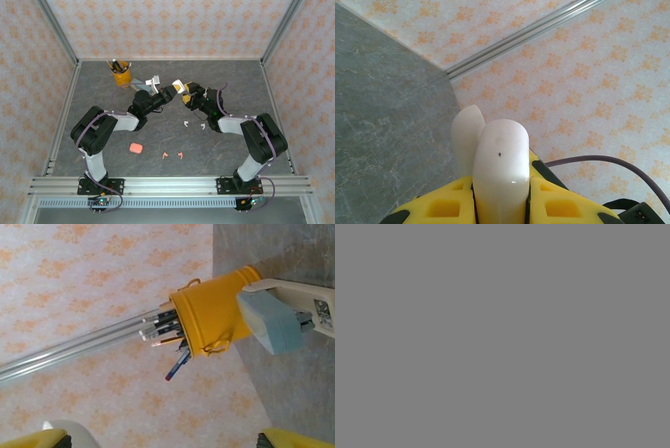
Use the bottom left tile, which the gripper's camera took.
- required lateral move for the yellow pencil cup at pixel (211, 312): right
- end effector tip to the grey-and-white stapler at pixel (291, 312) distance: 210 millimeters
